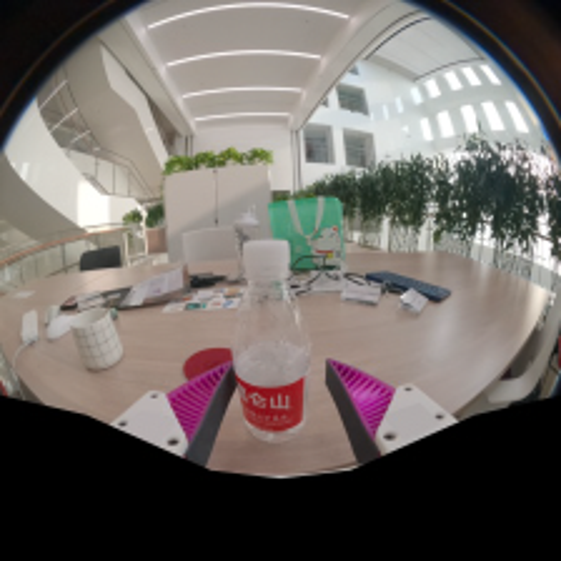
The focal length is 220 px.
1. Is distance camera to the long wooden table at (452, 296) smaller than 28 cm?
No
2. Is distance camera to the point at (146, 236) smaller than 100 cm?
No
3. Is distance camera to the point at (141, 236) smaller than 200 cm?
No
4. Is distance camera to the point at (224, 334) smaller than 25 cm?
No
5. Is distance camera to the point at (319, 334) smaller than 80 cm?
Yes
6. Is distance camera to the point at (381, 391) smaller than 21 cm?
Yes
